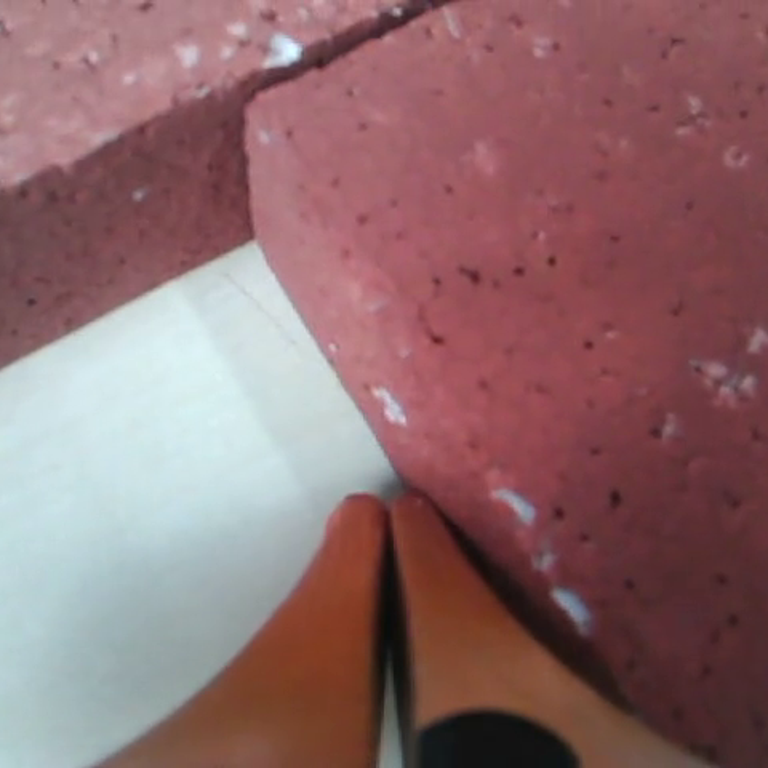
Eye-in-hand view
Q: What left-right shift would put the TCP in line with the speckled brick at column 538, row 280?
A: To be in line with the speckled brick at column 538, row 280, the fingertips should slide 1.7 centimeters to the right.
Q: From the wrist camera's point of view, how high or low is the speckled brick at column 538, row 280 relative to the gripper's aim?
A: In the gripper frame, the vertical correction needed to align with the speckled brick at column 538, row 280 is 4.6 centimeters up.
